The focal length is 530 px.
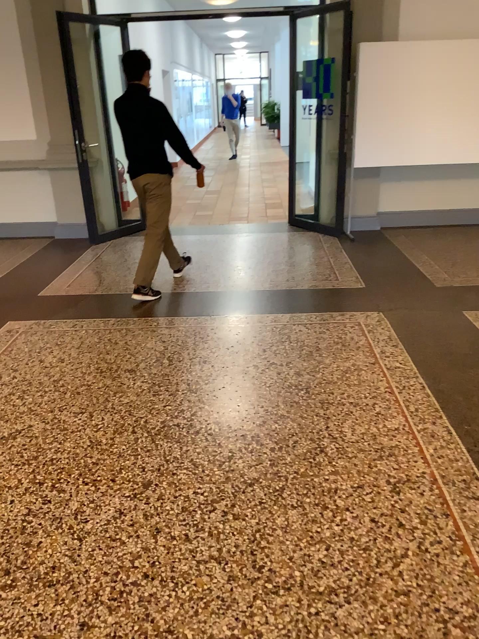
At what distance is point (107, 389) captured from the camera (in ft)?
9.66

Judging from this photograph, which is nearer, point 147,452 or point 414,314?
point 147,452

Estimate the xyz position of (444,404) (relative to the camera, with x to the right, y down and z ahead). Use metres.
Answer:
(1.04, 0.46, 2.67)

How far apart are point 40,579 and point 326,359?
194 centimetres

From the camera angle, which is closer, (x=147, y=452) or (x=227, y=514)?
(x=227, y=514)

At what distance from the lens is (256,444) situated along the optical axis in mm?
2439

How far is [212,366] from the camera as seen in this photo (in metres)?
3.15

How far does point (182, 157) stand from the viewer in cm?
405

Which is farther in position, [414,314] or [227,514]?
[414,314]

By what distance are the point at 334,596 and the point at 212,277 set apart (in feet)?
10.8

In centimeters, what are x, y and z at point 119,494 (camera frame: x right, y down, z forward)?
(-48, 74, 215)

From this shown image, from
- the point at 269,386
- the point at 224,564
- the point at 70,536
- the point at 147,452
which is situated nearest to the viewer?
the point at 224,564

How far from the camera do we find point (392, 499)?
2.07 metres

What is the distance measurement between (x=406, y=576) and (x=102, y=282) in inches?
143

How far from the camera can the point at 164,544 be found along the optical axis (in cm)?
190

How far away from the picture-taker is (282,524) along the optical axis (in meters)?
1.97

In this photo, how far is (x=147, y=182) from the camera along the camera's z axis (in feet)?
13.3

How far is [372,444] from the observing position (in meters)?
2.40

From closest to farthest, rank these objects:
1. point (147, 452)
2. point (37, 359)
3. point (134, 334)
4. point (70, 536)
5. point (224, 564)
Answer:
point (224, 564)
point (70, 536)
point (147, 452)
point (37, 359)
point (134, 334)

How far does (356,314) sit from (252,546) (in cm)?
226

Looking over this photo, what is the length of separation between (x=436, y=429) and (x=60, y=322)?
2.70m

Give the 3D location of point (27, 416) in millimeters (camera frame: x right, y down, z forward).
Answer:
(-1082, 535, 2715)

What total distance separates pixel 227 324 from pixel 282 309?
47cm
